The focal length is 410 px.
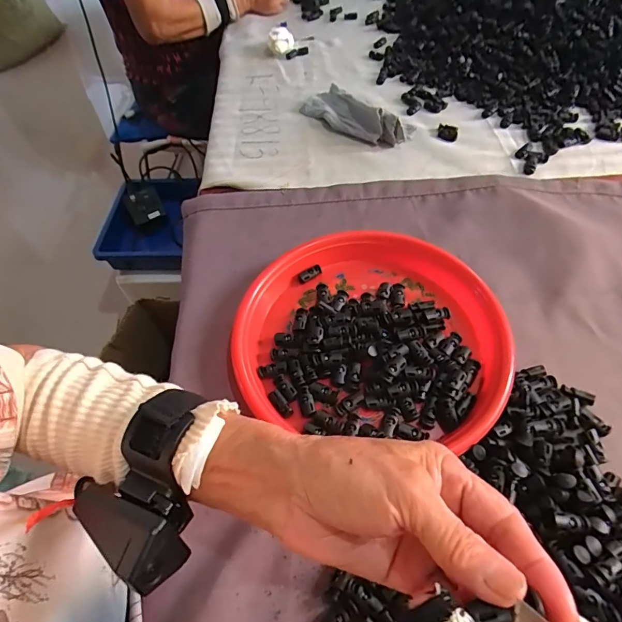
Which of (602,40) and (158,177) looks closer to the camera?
(602,40)

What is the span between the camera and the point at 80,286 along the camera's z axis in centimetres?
202.9

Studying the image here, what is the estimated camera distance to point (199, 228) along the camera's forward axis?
52.6 centimetres

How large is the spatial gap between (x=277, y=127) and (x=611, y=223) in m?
0.47

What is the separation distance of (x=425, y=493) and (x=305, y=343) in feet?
0.80

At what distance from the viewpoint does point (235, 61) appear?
761mm

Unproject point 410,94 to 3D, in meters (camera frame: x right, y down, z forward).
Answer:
(0.158, -0.346, 0.661)

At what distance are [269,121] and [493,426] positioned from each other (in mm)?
549

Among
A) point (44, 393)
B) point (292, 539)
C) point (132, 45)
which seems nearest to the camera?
point (292, 539)

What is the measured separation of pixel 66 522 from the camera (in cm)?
28.1

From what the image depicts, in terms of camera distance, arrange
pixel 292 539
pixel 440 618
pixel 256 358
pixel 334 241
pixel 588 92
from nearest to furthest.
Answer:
pixel 440 618, pixel 292 539, pixel 256 358, pixel 334 241, pixel 588 92

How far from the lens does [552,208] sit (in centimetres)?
49.1

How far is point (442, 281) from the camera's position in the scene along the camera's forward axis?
0.44 m

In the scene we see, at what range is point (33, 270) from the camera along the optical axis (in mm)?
1875

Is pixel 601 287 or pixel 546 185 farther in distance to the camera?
pixel 546 185

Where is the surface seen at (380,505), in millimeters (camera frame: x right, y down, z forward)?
(29, 81, 172)

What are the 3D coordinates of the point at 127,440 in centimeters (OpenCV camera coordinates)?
(-10.3, 7.2, 23.1)

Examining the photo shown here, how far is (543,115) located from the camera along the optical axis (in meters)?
0.61

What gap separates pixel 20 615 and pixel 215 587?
4.65 inches

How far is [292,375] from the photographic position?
390mm

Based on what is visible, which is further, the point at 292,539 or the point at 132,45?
the point at 132,45

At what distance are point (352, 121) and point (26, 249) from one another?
1764 millimetres

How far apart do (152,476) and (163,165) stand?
0.99 meters
